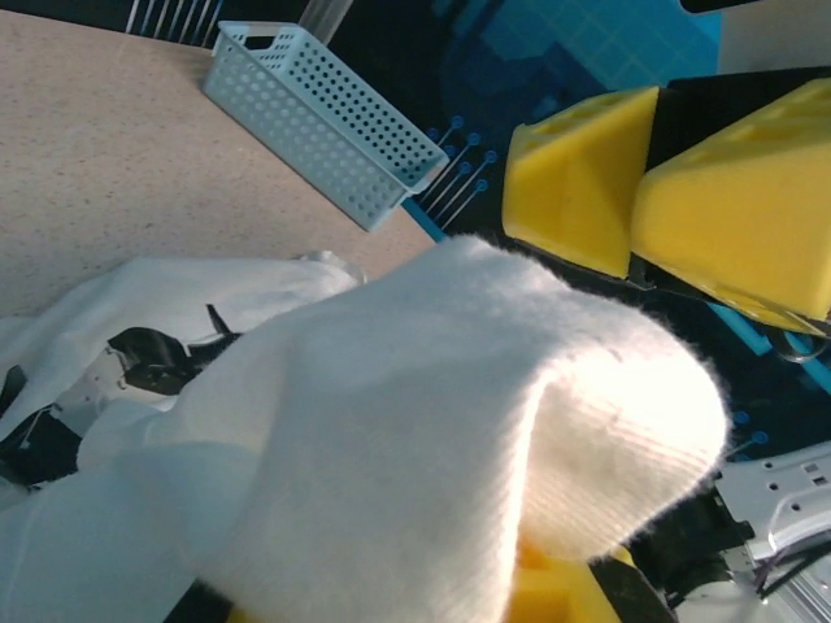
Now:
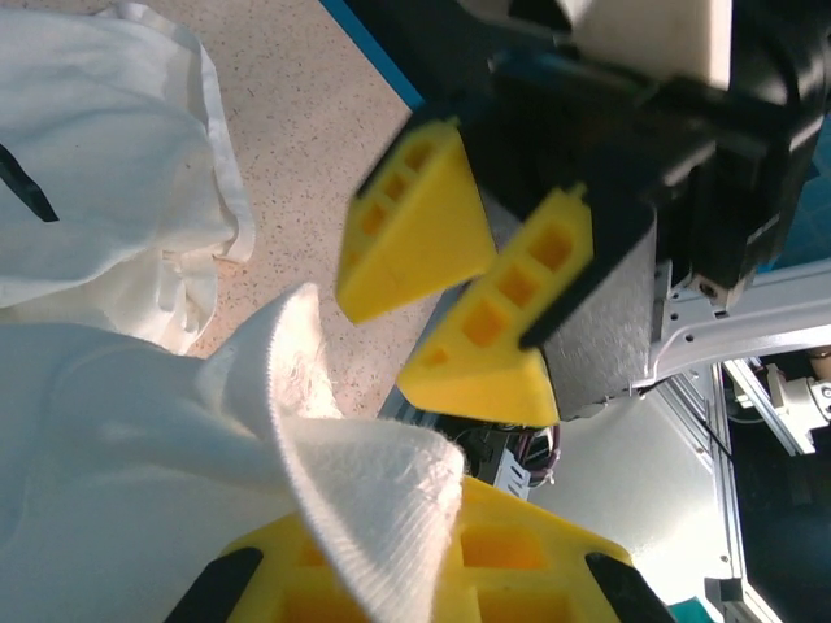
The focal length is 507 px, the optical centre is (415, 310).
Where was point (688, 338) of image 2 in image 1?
[795, 507]
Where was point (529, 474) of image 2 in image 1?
out of view
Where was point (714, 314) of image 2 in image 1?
[820, 485]
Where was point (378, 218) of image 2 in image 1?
moved
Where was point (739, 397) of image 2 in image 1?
out of view
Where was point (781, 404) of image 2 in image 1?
out of view
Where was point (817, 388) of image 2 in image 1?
out of view
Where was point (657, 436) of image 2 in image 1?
out of view
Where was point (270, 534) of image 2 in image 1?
on the gripper
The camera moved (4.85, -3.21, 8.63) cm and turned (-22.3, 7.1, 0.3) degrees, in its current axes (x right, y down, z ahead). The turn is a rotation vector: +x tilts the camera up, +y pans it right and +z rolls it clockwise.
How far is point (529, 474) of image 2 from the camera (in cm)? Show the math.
Same point in image 1: out of view, so can't triangulate
Depth ≈ 47.6 cm
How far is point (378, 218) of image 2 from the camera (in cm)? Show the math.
Same point in image 1: it moved, so can't triangulate
Depth ≈ 15.4 cm
